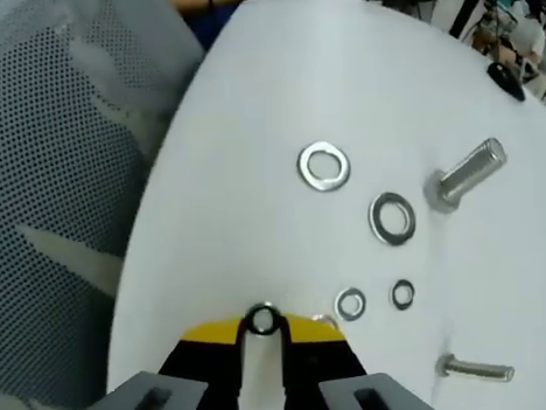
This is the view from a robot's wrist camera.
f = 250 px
[request] When the small washer at pixel [331, 183] is pulled away from the large bolt at pixel [446, 189], which side of the small washer at pixel [331, 183] goes last, right or left?
1: left
2: right
[reply] 2
[request] If the image were wrongly displayed as its mirror image, which way would one look from the large bolt at pixel [446, 189] to find the small washer at pixel [331, 183], right or left?
1: left
2: right
[reply] 2
